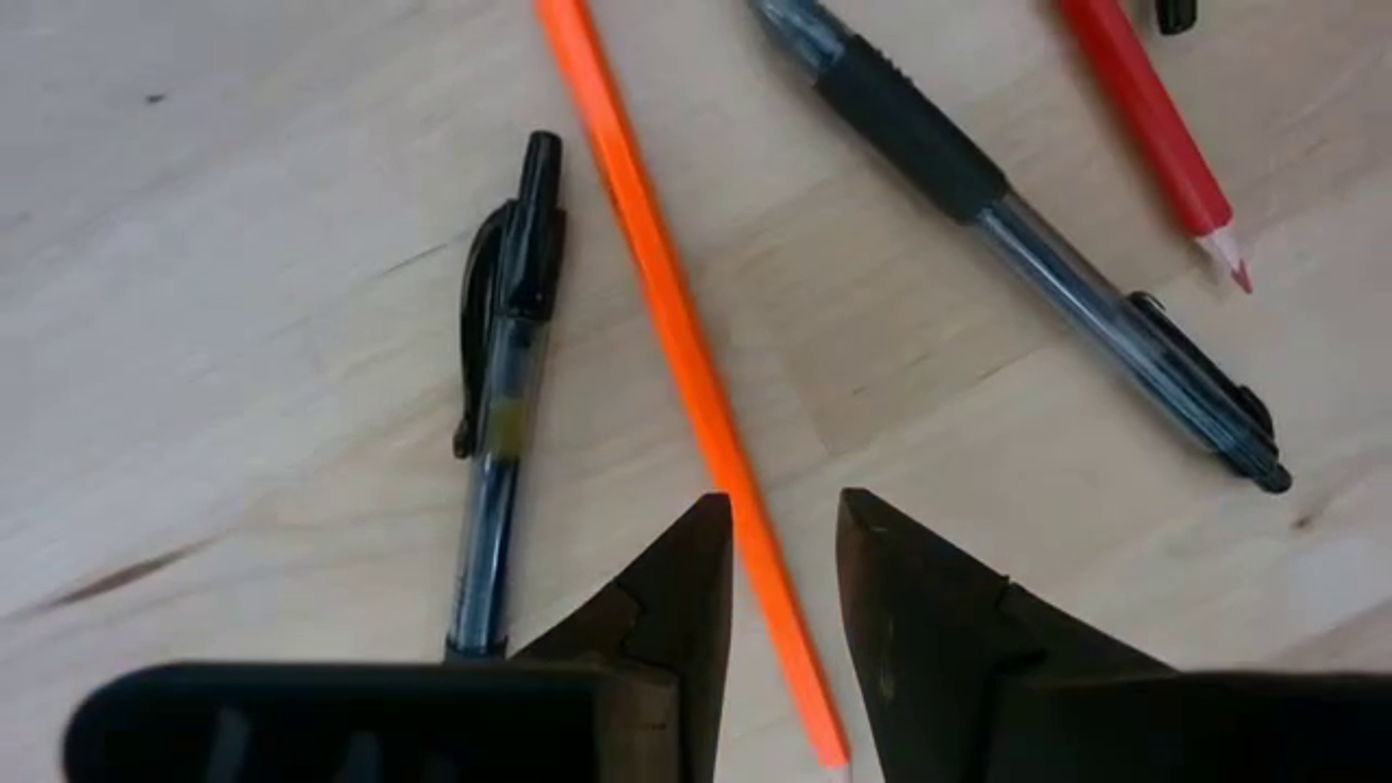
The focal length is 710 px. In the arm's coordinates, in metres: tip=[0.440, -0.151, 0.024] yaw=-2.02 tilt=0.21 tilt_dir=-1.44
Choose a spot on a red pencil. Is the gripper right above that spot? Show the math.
Red pencil: pixel (1134, 79)
Spot straight below the gripper: (735, 473)
Gap right in the picture ≈ 0.069 m
Gap up in the picture ≈ 0.070 m
Picture right, in the arm's axes = (cos(yaw), sin(yaw)) = (cos(-2.02), sin(-2.02)) = (-0.434, -0.901)
Picture up, in the arm's axes = (-sin(yaw), cos(yaw)) = (0.901, -0.434)
Move = gap right × picture right + gap up × picture up = 0.069 × (-0.434, -0.901) + 0.070 × (0.901, -0.434) = (0.033, -0.093) m
Target = tip + move = (0.440, -0.151) + (0.033, -0.093) = (0.473, -0.244) m
Distance to move = √(0.033² + (-0.093)²) = 0.099 m
Lined up (within 0.02 m)? 0.099 ≥ 0.02, so no
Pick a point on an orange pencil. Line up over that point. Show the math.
Orange pencil: pixel (699, 370)
Spot straight below the gripper: (735, 473)
Gap right in the picture ≈ -0.006 m
Gap up in the picture ≈ 0.020 m
Picture right, in the arm's axes = (cos(yaw), sin(yaw)) = (cos(-2.02), sin(-2.02)) = (-0.434, -0.901)
Picture up, in the arm's axes = (-sin(yaw), cos(yaw)) = (0.901, -0.434)
Move = gap right × picture right + gap up × picture up = -0.006 × (-0.434, -0.901) + 0.020 × (0.901, -0.434) = (0.021, -0.003) m
Target = tip + move = (0.440, -0.151) + (0.021, -0.003) = (0.461, -0.154) m
Distance to move = √(0.021² + (-0.003)²) = 0.021 m
Lined up to begin with (within 0.02 m)? 0.021 ≥ 0.02, so no
